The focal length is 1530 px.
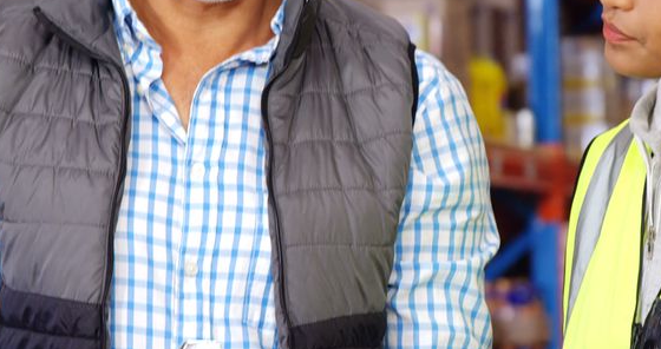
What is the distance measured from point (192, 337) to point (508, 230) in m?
3.58

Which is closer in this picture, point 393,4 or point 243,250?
point 243,250

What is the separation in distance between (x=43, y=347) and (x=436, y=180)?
0.50 metres

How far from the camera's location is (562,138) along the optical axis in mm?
4591

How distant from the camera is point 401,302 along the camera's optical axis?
1863 mm

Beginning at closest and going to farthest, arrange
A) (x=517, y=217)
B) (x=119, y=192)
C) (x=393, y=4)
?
(x=119, y=192), (x=393, y=4), (x=517, y=217)

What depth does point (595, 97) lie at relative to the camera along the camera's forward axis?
468 cm

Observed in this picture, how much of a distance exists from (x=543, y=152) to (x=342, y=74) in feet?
8.20

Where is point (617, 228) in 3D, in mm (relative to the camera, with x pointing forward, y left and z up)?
(1863, -352, -66)

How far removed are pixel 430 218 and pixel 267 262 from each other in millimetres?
215

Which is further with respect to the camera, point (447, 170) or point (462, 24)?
point (462, 24)

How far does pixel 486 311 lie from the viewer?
1940 millimetres

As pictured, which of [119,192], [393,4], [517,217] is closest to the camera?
[119,192]

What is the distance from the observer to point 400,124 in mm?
1833

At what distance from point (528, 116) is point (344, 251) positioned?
8.58 feet

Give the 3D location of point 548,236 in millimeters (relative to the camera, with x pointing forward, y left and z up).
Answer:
(4458, -637, -182)

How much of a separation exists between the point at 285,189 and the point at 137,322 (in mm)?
227

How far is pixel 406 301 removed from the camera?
1.86m

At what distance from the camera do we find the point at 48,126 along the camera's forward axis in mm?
1776

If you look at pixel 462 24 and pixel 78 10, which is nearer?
pixel 78 10

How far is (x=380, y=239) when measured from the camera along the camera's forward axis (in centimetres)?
180

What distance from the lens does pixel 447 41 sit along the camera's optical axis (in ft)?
13.5

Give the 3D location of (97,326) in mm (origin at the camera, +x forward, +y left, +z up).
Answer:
(1724, 258, -168)
